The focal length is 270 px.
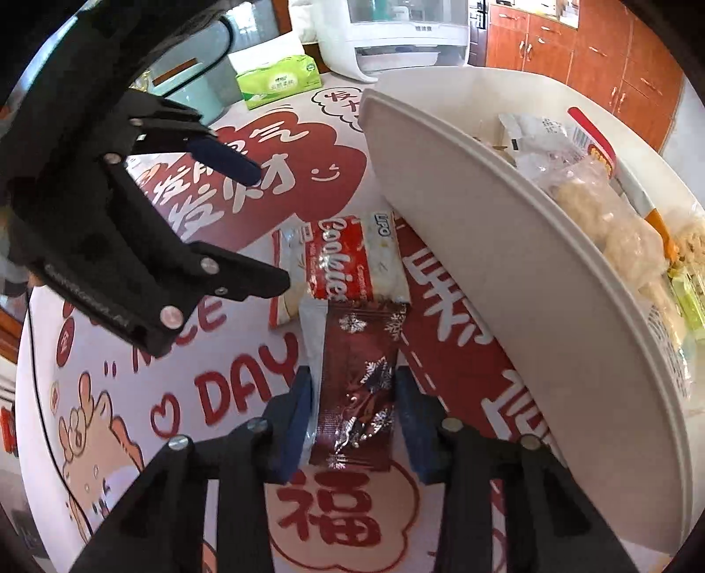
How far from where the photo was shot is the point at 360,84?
1.082ft

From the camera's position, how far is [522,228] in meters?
0.072

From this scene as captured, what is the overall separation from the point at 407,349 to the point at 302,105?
0.369m

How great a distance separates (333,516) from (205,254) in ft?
0.416

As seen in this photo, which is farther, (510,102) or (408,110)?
(510,102)

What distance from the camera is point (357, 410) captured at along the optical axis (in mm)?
112

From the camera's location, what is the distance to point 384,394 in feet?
0.374

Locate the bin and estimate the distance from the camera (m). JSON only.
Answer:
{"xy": [507, 264], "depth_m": 0.091}

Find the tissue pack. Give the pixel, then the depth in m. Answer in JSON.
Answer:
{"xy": [276, 79], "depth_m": 0.298}

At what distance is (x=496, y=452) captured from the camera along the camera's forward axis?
67 millimetres

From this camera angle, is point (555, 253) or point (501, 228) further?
point (501, 228)

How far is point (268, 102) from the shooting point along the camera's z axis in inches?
13.03

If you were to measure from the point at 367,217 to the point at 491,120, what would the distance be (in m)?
0.164

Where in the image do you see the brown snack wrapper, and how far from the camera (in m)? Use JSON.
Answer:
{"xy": [358, 388], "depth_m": 0.114}

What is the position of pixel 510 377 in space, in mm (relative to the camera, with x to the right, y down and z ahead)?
(82, 38, 119)

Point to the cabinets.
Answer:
(595, 51)

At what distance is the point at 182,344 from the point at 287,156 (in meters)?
0.198

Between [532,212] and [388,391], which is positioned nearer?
[532,212]

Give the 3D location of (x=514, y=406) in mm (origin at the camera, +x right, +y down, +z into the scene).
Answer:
(82, 52, 112)

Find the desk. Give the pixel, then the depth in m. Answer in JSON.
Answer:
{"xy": [247, 212], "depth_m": 0.198}

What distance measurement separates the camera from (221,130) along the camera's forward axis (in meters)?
0.307

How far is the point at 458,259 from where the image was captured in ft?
0.419
